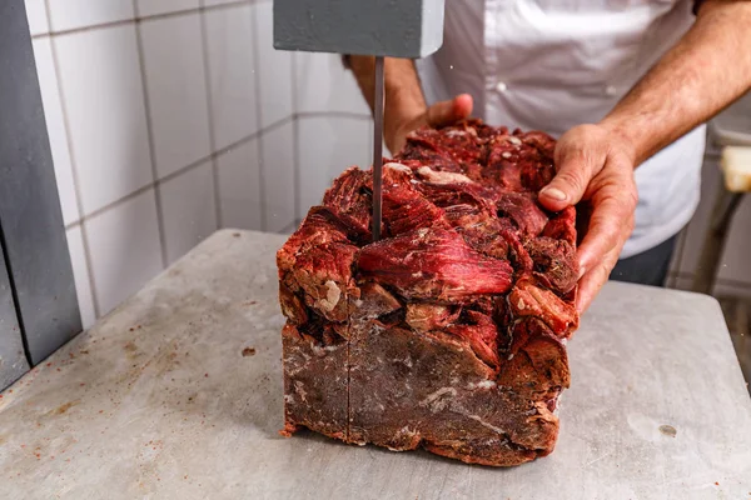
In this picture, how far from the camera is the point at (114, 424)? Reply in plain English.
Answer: The depth of the point at (114, 424) is 42.4 inches.
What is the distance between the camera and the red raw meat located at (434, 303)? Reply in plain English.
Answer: The depth of the red raw meat located at (434, 303) is 39.2 inches.
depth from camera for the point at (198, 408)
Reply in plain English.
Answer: The range from the camera to the point at (198, 408) is 43.4 inches.
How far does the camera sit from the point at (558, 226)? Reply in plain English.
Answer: In this image, the depth of the point at (558, 226) is roughly 44.3 inches.
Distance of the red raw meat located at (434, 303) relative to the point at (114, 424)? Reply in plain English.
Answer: distance from the point at (114, 424) to the red raw meat located at (434, 303) is roughly 14.0 inches
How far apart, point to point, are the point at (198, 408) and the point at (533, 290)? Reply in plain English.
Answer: The actual distance between the point at (198, 408) and the point at (533, 290) is close to 14.6 inches.
